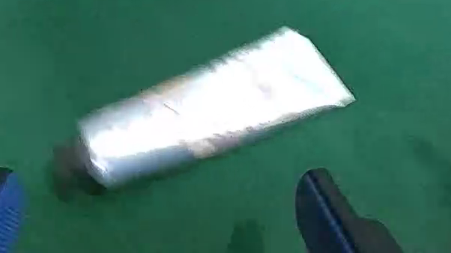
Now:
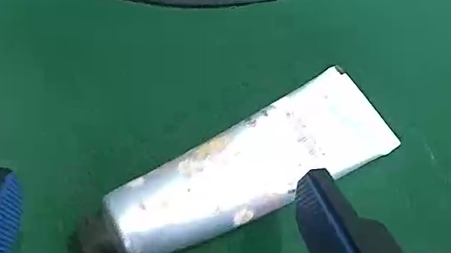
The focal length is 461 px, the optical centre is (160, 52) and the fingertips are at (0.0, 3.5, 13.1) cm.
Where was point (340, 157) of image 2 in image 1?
[293, 104]
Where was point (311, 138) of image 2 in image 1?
[267, 85]
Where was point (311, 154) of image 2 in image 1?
[268, 99]
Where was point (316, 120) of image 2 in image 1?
[272, 72]
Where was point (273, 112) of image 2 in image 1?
[232, 61]
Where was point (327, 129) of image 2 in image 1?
[283, 81]
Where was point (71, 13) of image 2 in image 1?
out of view
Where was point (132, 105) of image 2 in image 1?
[111, 57]
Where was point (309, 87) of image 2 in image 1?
[266, 43]
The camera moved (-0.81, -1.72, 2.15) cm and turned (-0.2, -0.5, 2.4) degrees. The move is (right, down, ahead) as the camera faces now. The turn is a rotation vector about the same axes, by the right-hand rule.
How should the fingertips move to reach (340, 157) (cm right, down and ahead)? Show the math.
Match in image 1: (293, 104)
Lens distortion: too large to triangulate
Depth: about 13.6 cm
Right of the camera: about 5.7 cm
Down from the camera: about 3.3 cm
Offset = (right, down, depth) - fingertips = (5.7, 3.3, 13.6) - (0.0, 3.5, 13.1) = (5.7, -0.2, 0.5) cm
Between the fingers? no
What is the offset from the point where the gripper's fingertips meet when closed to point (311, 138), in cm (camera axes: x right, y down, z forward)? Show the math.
Match in image 1: (267, 85)
Lens distortion: small
With the camera's turn undone = (267, 85) rotated by (0.2, 0.5, -2.4) degrees = (272, 79)
Disparity in y = 79 - 138 = -59 px
Pixels from centre = 79 - 52 = 27 px
Depth = (focal length * move down - pixels from centre * move ahead) / disparity = (461 * (-1.72) - 27 * 2.15) / (-59) = (-792.92 - 58.05) / (-59) = -850.97 / (-59) = 14.4 cm
Right of the camera: about 5.0 cm
Down from the camera: about 2.8 cm
Offset = (right, down, depth) - fingertips = (5.0, 2.8, 14.4) - (0.0, 3.5, 13.1) = (5.0, -0.7, 1.3) cm
Between the fingers? no
